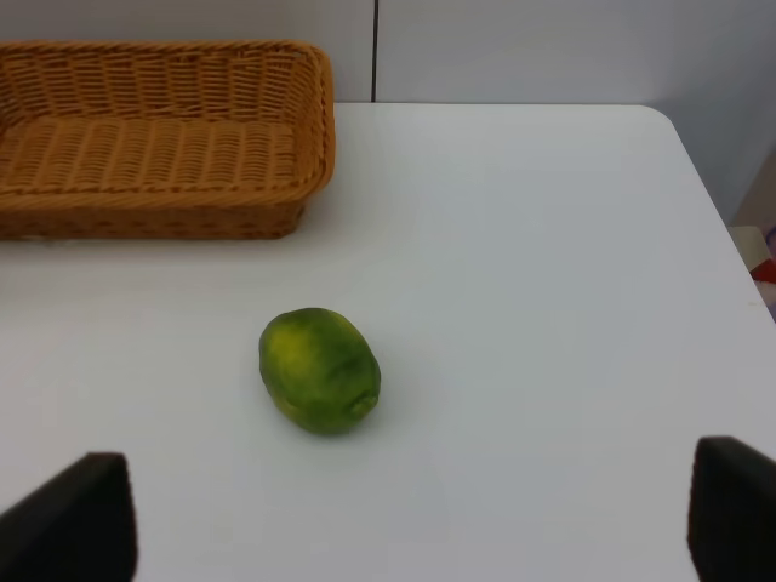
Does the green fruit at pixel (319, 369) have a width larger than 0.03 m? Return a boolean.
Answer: True
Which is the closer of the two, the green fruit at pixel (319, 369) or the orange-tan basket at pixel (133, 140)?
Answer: The green fruit
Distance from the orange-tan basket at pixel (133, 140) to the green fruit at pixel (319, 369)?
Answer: 0.320 m
